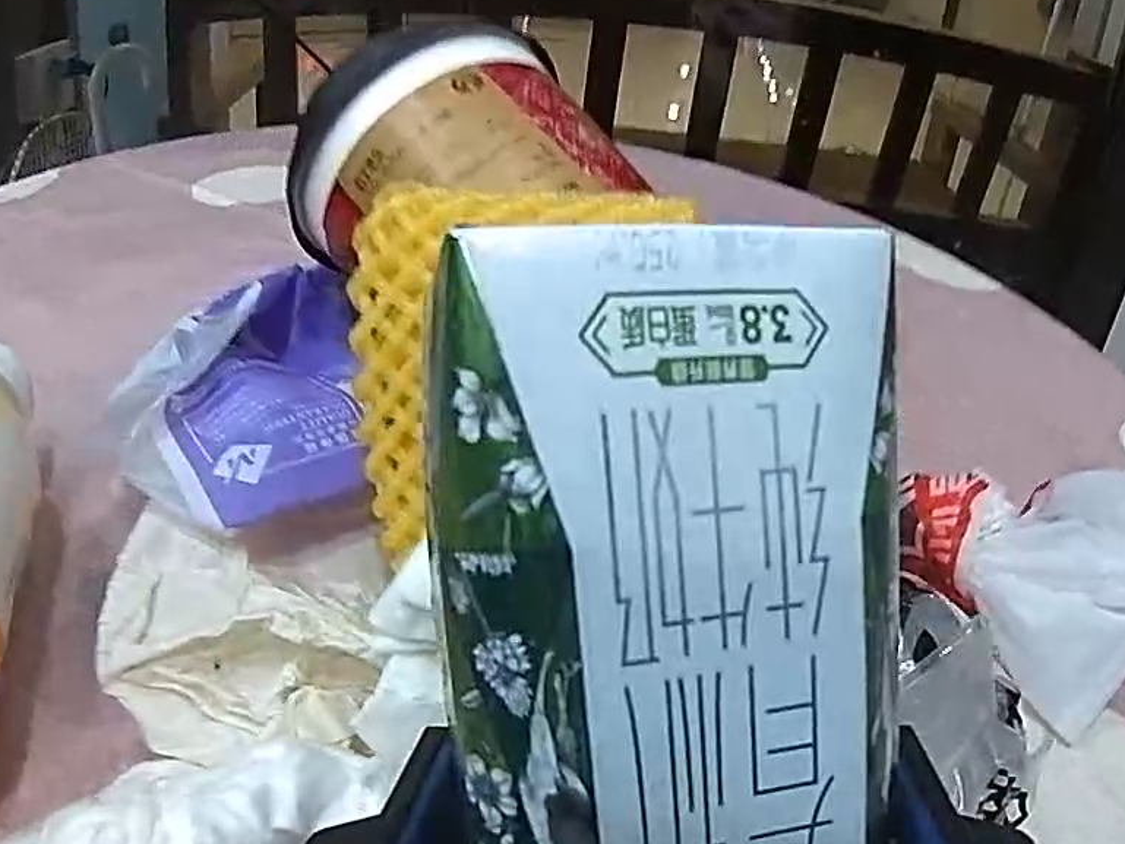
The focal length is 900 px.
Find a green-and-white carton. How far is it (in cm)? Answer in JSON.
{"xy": [657, 416], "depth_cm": 7.8}
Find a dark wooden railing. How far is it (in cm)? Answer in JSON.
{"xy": [901, 185], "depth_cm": 119.6}
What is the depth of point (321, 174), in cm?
20.9
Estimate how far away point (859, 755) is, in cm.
8.6
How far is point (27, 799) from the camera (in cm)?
15.5
